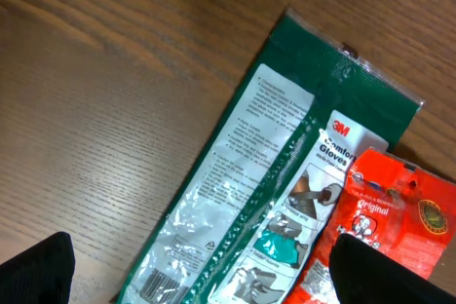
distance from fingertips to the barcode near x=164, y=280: 21 cm
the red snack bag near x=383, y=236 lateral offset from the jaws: right: 15 cm
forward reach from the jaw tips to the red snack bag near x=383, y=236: 12 cm
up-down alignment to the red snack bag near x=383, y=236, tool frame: down: 11 cm
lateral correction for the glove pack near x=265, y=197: right
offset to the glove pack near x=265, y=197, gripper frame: right: 5 cm, down: 9 cm and forward: 14 cm
